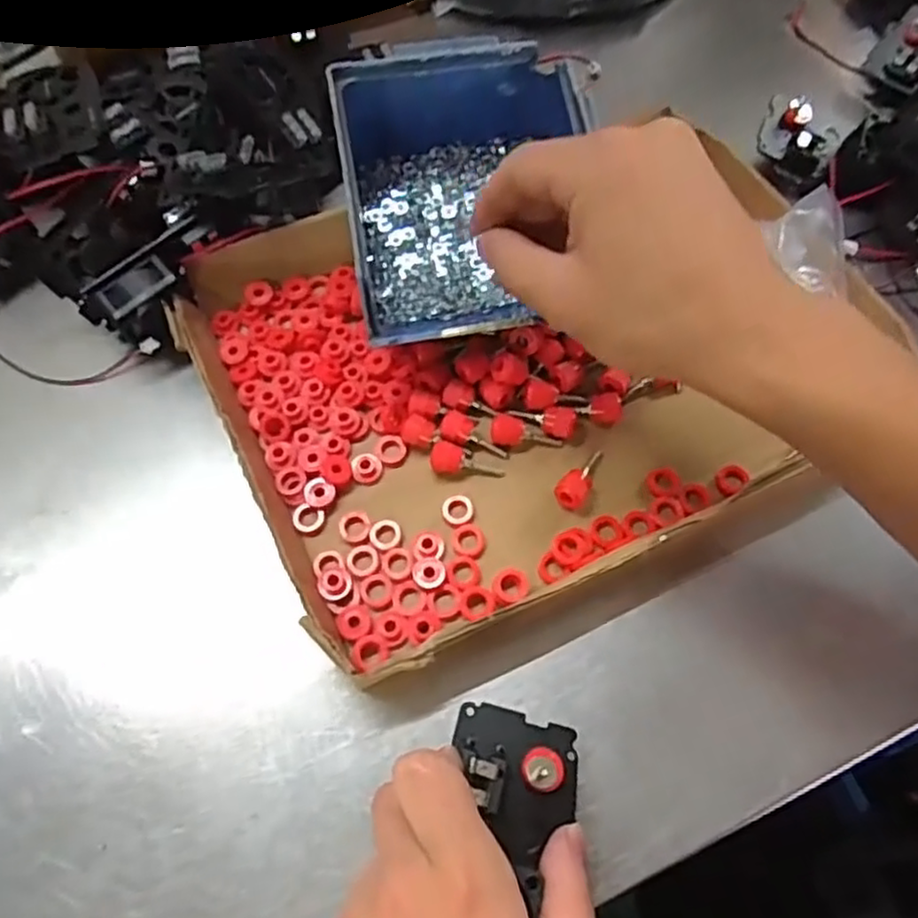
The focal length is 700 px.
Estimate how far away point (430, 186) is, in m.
0.322
